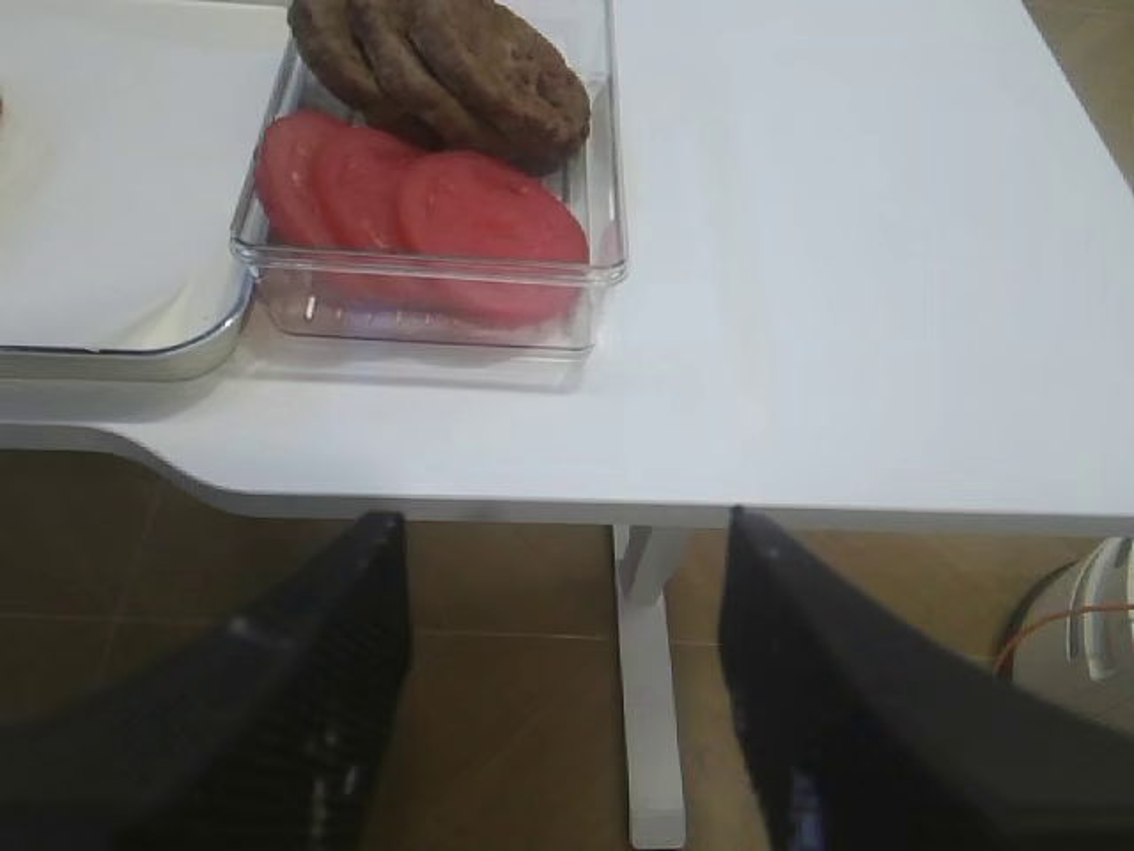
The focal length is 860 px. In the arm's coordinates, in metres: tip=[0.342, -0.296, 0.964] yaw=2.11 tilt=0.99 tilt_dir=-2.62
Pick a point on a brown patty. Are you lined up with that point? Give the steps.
Brown patty: at (489, 57)
Spot straight below the gripper: (547, 792)
Gap right in the picture ≈ -0.031 m
Gap up in the picture ≈ 0.274 m
Picture right, in the arm's axes = (cos(yaw), sin(yaw)) = (cos(2.11), sin(2.11)) = (-0.513, 0.858)
Picture up, in the arm's axes = (-sin(yaw), cos(yaw)) = (-0.858, -0.513)
Move = gap right · picture right + gap up · picture up = -0.031 · (-0.513, 0.858) + 0.274 · (-0.858, -0.513) = (-0.219, -0.167) m
Target = tip + move = (0.342, -0.296) + (-0.219, -0.167) = (0.123, -0.463) m
Distance to move = √((-0.219)² + (-0.167)²) = 0.275 m
Lined up (within 0.02 m)? 0.275 ≥ 0.02, so no
